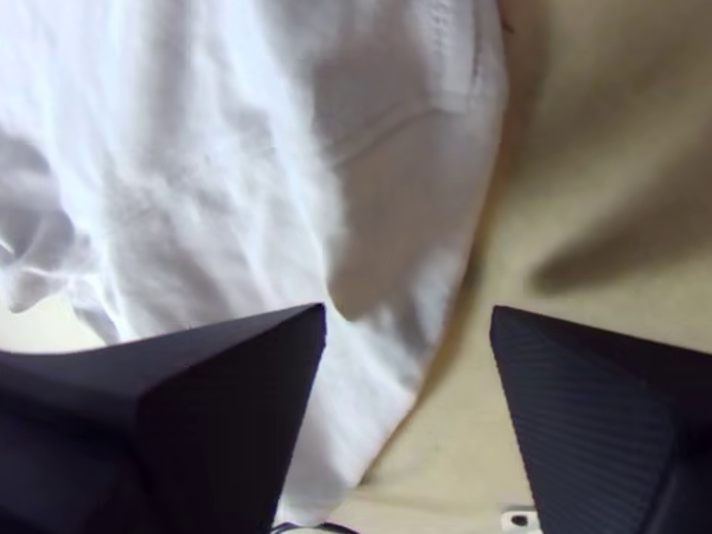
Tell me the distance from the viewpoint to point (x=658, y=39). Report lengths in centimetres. 7.2 cm
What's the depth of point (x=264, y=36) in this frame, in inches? 3.8 in
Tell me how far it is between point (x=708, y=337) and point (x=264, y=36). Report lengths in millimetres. 137 mm
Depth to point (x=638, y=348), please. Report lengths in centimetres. 5.9 cm
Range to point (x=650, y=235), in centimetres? 9.5 cm
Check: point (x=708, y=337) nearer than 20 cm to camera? yes
